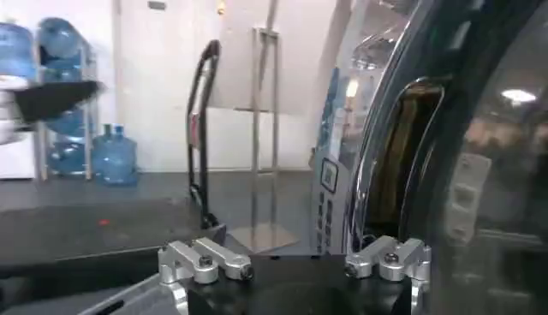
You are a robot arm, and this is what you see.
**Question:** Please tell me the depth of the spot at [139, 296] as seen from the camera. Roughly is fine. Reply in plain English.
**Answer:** Roughly 0.7 m from the viewpoint.

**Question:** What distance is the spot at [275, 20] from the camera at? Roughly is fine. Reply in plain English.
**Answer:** Depth: 1.3 m.

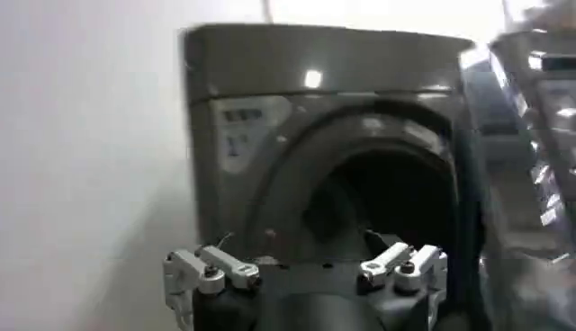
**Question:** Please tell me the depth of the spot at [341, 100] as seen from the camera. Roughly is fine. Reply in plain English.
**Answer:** Roughly 0.5 m from the viewpoint.

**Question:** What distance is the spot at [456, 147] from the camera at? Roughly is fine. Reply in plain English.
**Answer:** Depth: 0.6 m.

